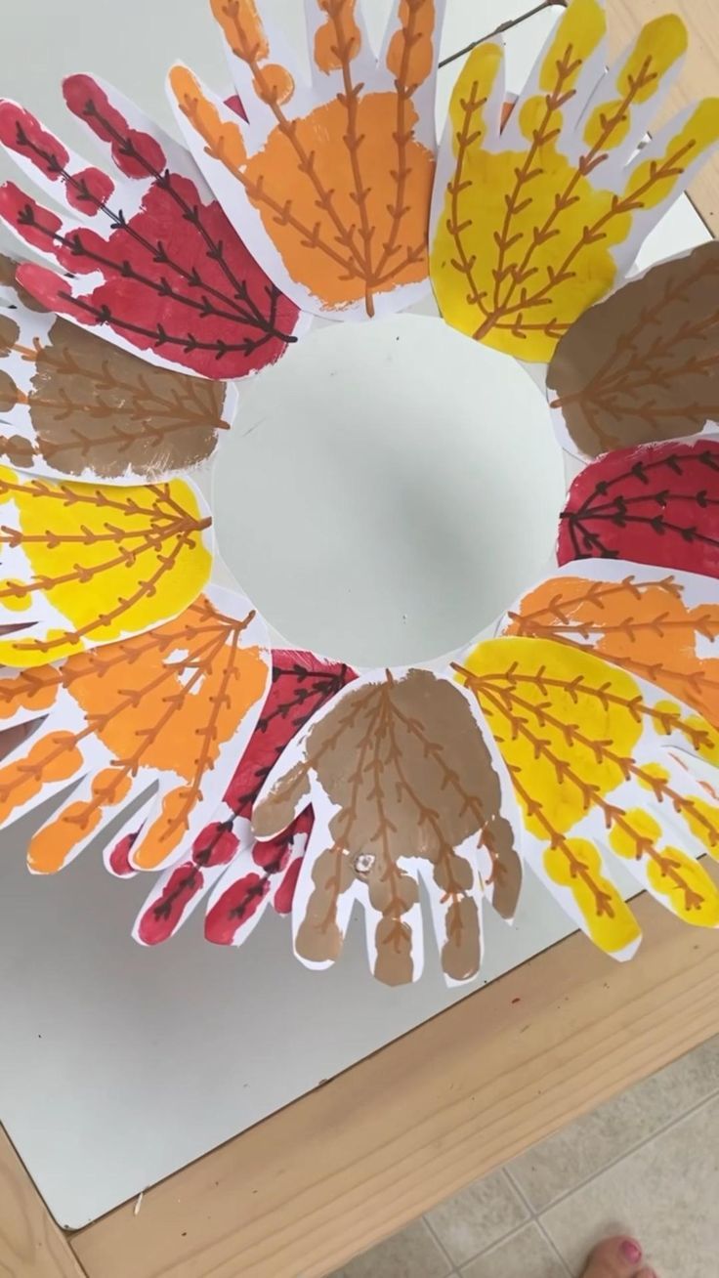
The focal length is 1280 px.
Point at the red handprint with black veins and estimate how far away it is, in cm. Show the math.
Pixel: (232, 827)
Endpoints: (166, 940), (322, 660)
Apparent size = sqrt((322 - 166)**2 + (940 - 660)**2) = 321 px
Real size ~ 13.7 cm
Depth = focal length * real size / apparent size = 1280 * 13.7 / 321 = 54.6 cm
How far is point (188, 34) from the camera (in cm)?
69.5
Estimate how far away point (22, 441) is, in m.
0.531
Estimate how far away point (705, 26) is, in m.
0.755
